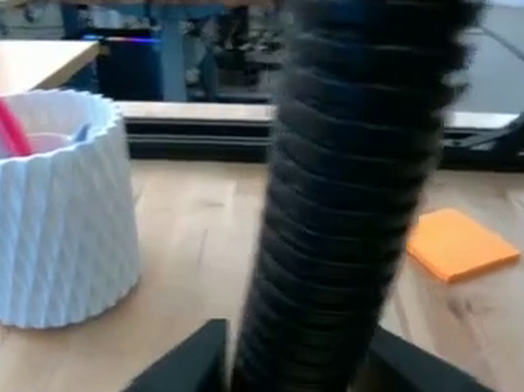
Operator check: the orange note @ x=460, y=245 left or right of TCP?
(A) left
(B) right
B
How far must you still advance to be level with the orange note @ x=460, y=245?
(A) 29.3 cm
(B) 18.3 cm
A
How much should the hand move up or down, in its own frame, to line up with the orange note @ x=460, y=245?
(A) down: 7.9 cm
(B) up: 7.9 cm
A
